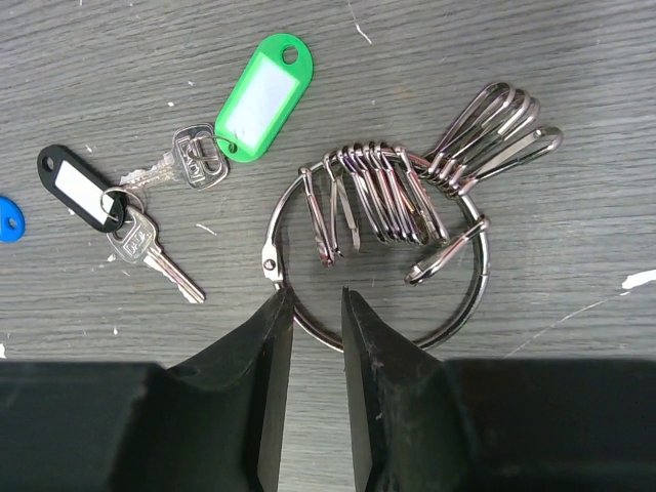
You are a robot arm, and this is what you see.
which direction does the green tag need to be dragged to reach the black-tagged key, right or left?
left
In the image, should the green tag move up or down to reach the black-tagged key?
down
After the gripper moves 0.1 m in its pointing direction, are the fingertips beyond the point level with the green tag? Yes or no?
yes
